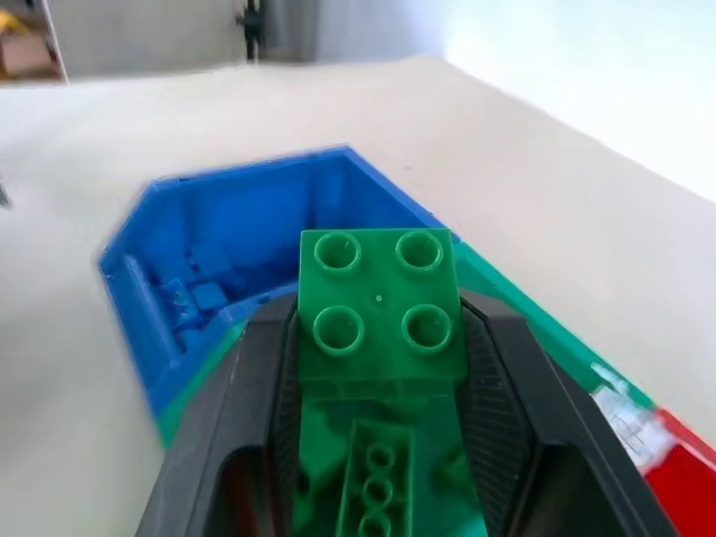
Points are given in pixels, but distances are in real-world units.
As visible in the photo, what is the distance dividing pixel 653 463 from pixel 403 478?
10.7 cm

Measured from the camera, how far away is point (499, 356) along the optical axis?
6.8 centimetres

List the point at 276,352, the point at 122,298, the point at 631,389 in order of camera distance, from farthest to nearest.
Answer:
the point at 122,298 → the point at 631,389 → the point at 276,352

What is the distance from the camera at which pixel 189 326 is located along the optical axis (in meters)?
0.240

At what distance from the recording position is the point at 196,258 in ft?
0.924

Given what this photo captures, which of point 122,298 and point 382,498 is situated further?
point 122,298

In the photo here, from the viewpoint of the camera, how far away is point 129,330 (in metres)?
0.230

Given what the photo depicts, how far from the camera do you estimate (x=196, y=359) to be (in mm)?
200

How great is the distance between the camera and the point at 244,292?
0.293 m

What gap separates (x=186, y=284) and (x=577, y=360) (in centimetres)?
21.5

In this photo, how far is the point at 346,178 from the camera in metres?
0.322

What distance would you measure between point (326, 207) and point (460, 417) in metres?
0.266

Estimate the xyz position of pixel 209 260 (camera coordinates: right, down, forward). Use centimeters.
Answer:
(-9.1, -0.4, 28.4)

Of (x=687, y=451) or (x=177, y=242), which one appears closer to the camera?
(x=687, y=451)

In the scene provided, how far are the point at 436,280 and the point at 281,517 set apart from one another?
0.161 ft

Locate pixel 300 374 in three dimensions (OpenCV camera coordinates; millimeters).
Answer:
(-9, 19, 80)

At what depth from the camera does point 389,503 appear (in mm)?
154

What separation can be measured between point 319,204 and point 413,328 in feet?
0.849

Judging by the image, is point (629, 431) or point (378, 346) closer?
point (378, 346)

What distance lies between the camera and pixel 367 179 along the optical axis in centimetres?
30.3

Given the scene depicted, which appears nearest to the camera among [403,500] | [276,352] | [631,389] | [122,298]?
[276,352]

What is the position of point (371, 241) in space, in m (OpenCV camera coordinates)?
(0.004, -0.005, 0.090)

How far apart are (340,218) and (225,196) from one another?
89 millimetres
